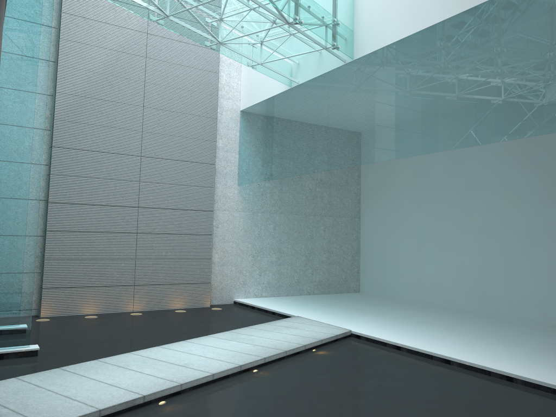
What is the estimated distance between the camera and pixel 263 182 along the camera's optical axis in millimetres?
6995

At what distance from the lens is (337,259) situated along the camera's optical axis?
763cm

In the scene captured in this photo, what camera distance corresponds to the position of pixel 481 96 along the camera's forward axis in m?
3.56

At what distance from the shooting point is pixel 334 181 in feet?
25.3

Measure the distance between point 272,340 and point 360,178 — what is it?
4463 millimetres

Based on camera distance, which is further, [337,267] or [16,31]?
[337,267]

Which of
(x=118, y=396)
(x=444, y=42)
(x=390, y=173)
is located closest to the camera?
(x=118, y=396)

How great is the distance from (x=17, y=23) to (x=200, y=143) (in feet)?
9.39

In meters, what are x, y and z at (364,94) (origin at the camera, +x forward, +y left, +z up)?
(4.65, -0.84, 0.94)

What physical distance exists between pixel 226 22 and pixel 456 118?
7.65 feet

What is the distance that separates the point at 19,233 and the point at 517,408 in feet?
11.6

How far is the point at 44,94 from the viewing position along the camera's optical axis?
3767mm

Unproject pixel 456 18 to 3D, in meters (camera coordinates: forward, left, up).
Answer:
(3.80, -1.41, 1.37)

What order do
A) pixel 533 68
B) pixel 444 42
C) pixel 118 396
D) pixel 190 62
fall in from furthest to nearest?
pixel 190 62 → pixel 444 42 → pixel 533 68 → pixel 118 396

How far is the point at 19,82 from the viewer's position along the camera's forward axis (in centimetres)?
368

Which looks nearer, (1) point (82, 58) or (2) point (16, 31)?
(2) point (16, 31)

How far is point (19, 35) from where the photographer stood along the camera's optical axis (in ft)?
12.1

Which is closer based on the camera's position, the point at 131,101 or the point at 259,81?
the point at 131,101

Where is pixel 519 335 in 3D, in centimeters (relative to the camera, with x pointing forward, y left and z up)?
(451, -226, -135)

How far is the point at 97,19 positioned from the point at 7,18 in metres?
2.17

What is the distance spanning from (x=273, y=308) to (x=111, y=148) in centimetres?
272

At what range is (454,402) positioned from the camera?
2781 mm

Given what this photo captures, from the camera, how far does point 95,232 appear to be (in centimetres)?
553
